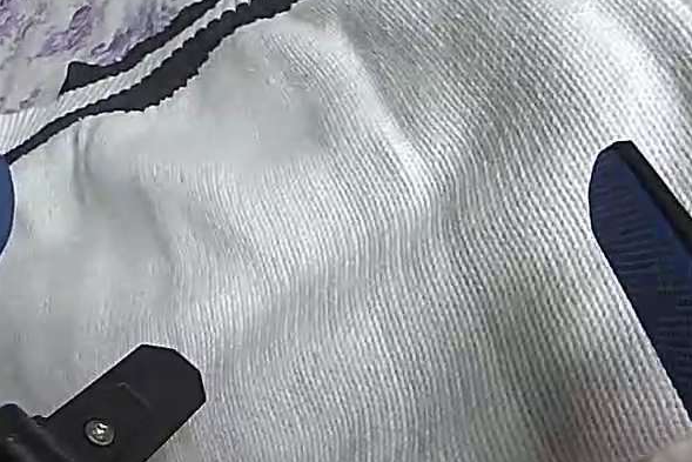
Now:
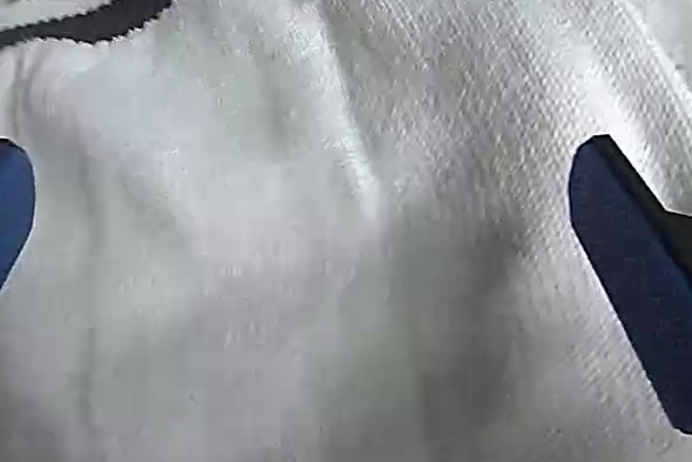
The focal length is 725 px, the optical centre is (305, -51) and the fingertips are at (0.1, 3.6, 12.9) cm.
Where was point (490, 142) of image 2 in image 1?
[508, 89]
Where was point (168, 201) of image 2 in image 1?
[230, 221]
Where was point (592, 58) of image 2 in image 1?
out of view
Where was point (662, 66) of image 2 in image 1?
out of view
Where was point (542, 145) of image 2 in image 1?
[553, 75]
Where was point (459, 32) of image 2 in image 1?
[465, 6]
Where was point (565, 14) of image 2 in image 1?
out of view
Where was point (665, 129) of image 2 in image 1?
[668, 42]
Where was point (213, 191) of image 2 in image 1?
[269, 202]
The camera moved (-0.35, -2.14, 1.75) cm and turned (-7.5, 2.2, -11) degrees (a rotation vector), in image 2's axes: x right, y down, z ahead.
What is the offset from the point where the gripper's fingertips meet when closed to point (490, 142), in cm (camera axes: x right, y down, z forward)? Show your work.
In image 1: (508, 89)
Lens distortion: small
Without the rotation = (508, 89) rotated by (7.5, -2.2, 11) degrees = (454, 24)
Parallax in y = 24 − 142 = -118 px
Pixels from centre = 24 − (-51) = 75 px
Depth = (focal length × move down − pixels from centre × move ahead) / parallax = (725 × (-2.14) − 75 × 1.75) / (-118) = (-1551.5 − 131.25) / (-118) = -1682.75 / (-118) = 14.3 cm
Right of the camera ≈ 3.8 cm
Down from the camera ≈ 4.0 cm
From the fingertips = (right, down, depth) − fingertips = (3.8, 4.0, 14.3) − (0.1, 3.6, 12.9) = (3.7, 0.4, 1.4) cm
Between the fingers? maybe
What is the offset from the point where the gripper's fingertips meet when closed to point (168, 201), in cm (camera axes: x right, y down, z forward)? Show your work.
In image 1: (230, 221)
Lens distortion: large, but it has little effect on this depth
Without the rotation = (230, 221) rotated by (7.5, -2.2, 11) degrees = (165, 98)
Parallax in y = 98 − 201 = -103 px
Pixels from centre = 98 − (-51) = 149 px
Depth = (focal length × move down − pixels from centre × move ahead) / parallax = (725 × (-2.14) − 149 × 1.75) / (-103) = (-1551.5 − 260.75) / (-103) = -1812.25 / (-103) = 17.6 cm
Right of the camera ≈ -3.5 cm
Down from the camera ≈ 6.5 cm
From the fingertips = (right, down, depth) − fingertips = (-3.5, 6.5, 17.6) − (0.1, 3.6, 12.9) = (-3.6, 2.9, 4.7) cm
Between the fingers? no
